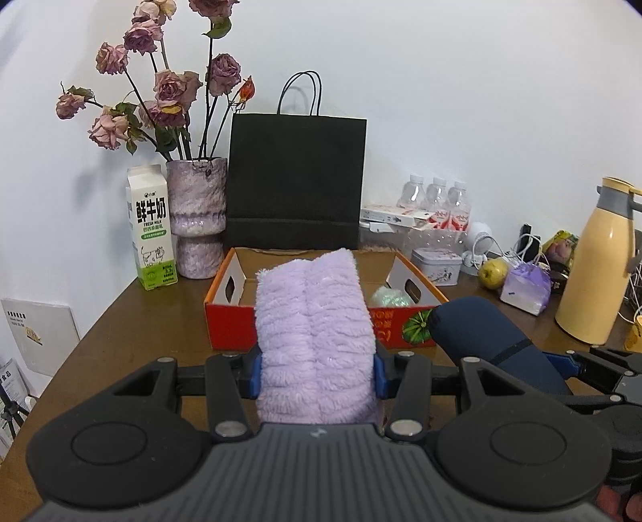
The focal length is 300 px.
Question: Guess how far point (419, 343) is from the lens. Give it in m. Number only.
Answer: 0.404

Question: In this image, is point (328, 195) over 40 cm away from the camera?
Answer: yes

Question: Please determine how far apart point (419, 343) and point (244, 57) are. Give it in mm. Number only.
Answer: 660

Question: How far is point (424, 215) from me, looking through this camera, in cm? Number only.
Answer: 55.9

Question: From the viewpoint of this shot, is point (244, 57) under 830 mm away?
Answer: yes

